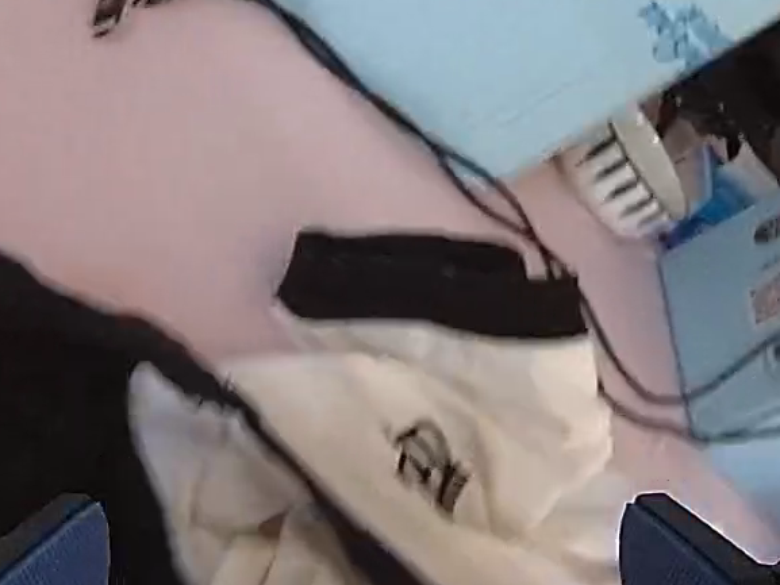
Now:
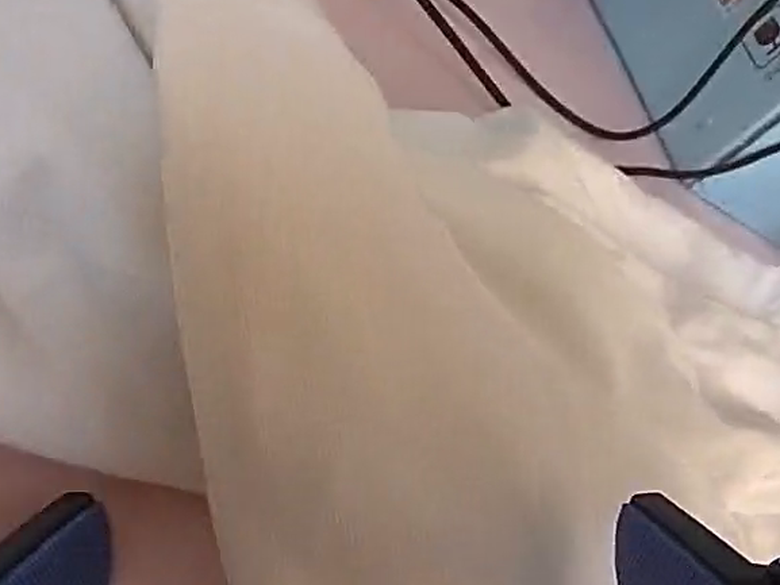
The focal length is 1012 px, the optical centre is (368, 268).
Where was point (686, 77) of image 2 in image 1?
[716, 368]
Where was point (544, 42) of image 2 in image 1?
[623, 320]
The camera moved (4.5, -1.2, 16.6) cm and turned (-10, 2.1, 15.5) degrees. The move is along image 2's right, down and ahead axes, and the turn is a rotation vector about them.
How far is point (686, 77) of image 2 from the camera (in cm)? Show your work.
Same point in image 1: (716, 368)
Lens distortion: too large to triangulate
Depth by eye ≈ 46.3 cm
